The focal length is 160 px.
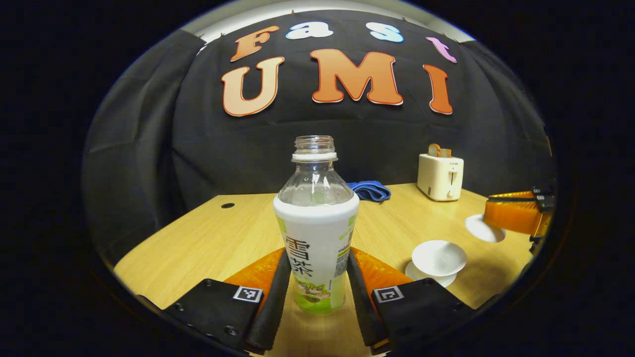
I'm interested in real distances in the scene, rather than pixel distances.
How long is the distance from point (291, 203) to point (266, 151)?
52.5 centimetres

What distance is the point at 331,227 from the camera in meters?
0.08

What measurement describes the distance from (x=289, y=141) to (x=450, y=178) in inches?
22.16

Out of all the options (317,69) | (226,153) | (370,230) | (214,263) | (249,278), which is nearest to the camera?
(249,278)

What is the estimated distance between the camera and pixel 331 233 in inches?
3.30

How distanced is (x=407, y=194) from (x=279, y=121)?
1.783 feet

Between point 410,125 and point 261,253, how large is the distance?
704 mm

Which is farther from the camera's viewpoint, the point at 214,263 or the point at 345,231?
the point at 214,263

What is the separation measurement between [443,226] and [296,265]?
34.5 centimetres

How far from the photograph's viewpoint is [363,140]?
1.792 ft

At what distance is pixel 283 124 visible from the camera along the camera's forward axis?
524 millimetres

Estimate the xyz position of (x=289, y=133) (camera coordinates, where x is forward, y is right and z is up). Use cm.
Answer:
(53.5, -9.8, 19.5)

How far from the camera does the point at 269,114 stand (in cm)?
51.3

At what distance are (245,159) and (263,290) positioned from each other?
58.6 cm

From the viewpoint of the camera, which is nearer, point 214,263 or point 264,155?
point 214,263

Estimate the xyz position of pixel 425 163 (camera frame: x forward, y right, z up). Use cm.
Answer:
(47.6, 39.3, 7.2)

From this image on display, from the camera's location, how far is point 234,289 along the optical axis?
60 millimetres

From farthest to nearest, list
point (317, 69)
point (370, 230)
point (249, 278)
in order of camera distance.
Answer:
point (317, 69) → point (370, 230) → point (249, 278)

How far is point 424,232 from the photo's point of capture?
10.34 inches

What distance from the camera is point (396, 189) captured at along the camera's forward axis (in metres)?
0.56

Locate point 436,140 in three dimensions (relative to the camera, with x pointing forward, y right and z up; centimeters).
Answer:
(50.9, 50.3, 19.8)

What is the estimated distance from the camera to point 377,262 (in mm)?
102
